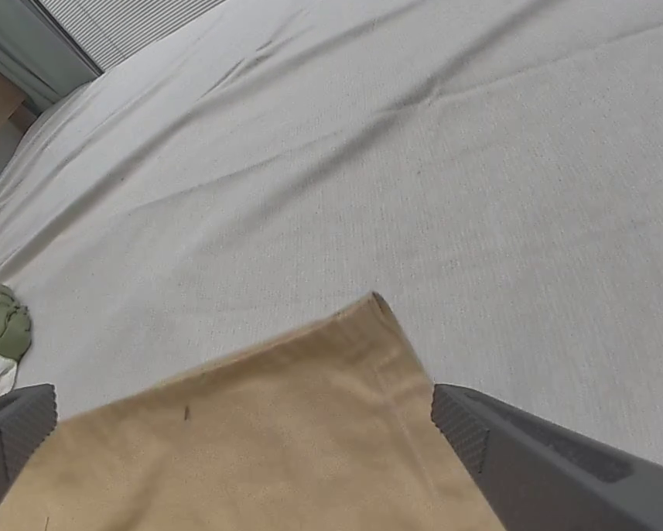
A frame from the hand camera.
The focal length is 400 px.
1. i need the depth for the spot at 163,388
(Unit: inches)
approximately 10.1 in
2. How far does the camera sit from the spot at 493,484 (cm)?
approximately 8.0 cm
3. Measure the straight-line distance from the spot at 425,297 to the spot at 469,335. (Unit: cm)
approximately 3.3 cm
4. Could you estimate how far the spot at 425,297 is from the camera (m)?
approximately 0.226 m
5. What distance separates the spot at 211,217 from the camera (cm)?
approximately 34.2 cm
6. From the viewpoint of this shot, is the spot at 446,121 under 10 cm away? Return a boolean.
false
